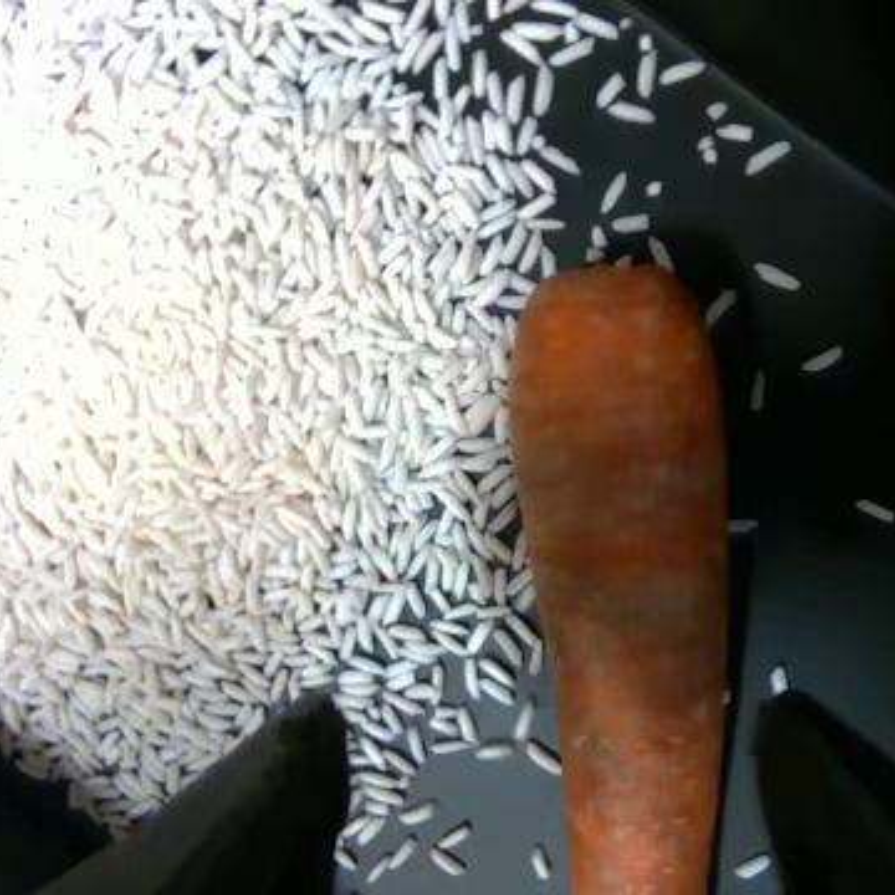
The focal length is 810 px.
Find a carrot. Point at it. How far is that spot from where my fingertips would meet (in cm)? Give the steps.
Where the fingertips would meet: pixel (537, 735), depth ≈ 9.5 cm
Carrot: pixel (620, 451), depth ≈ 9.5 cm
Ahead = object depth − fingertip depth = 9.5 − 9.5 = 0.0 cm
Right of the fingertips ≈ 1.0 cm
Down from the fingertips ≈ -3.3 cm
Total distance = √(ahead² + right² + down²) = √(0.0² + 1.0² + (-3.3)²) = 3.4 cm
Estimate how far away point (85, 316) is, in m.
0.13
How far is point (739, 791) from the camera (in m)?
0.13
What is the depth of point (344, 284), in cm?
12.4
